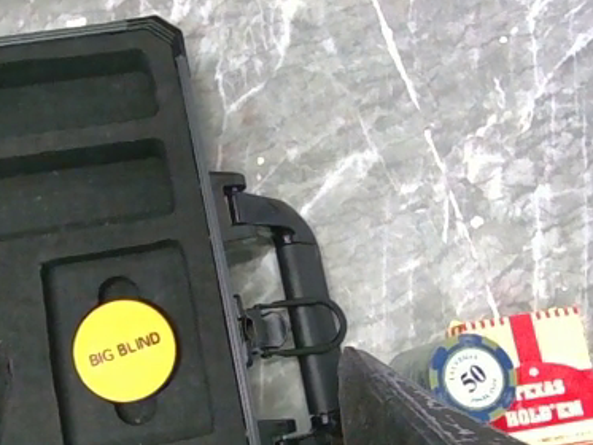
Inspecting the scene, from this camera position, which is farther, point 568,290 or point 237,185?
point 568,290

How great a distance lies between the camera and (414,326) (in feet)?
1.259

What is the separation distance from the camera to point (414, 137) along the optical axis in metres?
0.420

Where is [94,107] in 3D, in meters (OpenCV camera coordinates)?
(-0.106, -0.061, 0.356)

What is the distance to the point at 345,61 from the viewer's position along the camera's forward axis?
0.428 metres

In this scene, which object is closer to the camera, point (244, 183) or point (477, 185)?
point (244, 183)

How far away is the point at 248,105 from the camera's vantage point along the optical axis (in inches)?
16.03

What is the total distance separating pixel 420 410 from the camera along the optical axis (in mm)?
106

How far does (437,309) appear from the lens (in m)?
0.389

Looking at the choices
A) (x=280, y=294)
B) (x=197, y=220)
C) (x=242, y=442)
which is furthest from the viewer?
(x=280, y=294)

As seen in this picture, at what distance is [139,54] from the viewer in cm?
35.2

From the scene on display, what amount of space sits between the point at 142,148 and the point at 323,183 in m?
0.111

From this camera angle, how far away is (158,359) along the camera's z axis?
313 millimetres

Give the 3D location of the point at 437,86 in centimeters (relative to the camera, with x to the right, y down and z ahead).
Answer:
(8.2, -8.0, 43.4)

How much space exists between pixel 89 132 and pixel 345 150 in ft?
0.496

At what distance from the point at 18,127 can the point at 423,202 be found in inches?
8.97

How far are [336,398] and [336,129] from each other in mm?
158

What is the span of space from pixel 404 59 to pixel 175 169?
0.579ft

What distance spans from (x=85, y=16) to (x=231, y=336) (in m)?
0.221

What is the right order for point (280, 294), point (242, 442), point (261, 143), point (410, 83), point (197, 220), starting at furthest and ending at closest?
point (410, 83) > point (261, 143) > point (280, 294) > point (197, 220) > point (242, 442)

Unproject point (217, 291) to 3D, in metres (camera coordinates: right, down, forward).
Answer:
(-0.037, 0.032, 0.315)

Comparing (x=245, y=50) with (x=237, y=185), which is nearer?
(x=237, y=185)

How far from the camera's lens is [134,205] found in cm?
34.2
